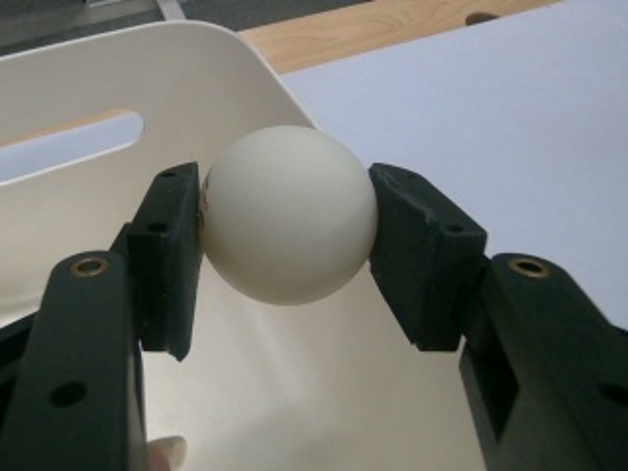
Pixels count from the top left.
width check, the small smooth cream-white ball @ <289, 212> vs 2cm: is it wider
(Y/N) Y
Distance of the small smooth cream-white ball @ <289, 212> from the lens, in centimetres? That's 9.9cm.
